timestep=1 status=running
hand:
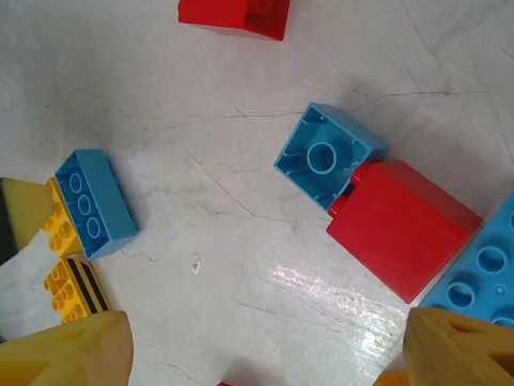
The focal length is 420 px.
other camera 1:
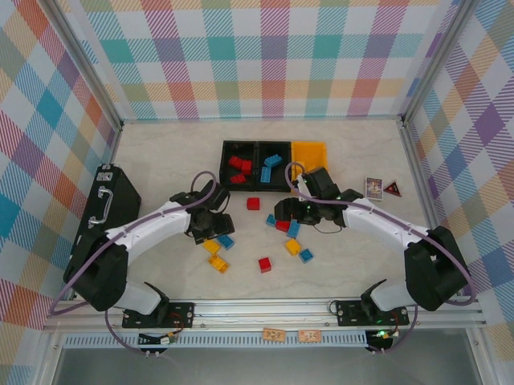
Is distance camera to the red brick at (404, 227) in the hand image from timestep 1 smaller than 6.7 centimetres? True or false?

False

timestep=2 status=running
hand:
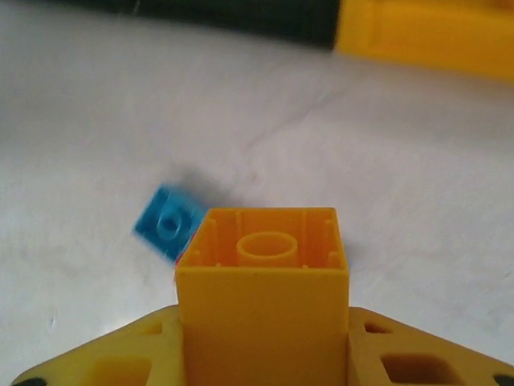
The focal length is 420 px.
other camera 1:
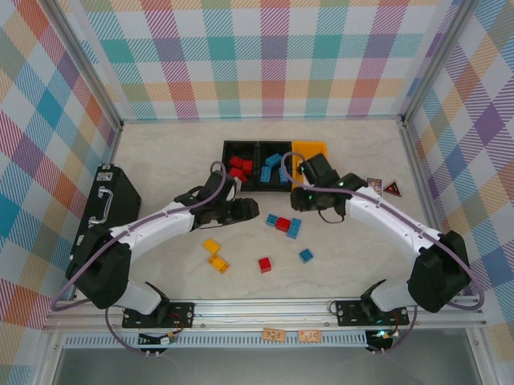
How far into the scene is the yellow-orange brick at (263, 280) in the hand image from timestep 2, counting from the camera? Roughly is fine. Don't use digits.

Eight centimetres

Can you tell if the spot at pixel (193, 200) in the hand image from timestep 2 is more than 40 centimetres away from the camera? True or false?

False

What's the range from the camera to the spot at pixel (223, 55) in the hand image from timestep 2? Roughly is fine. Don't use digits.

Twenty-four centimetres

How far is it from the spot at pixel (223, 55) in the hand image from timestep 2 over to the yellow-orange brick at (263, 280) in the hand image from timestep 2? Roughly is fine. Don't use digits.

Nineteen centimetres

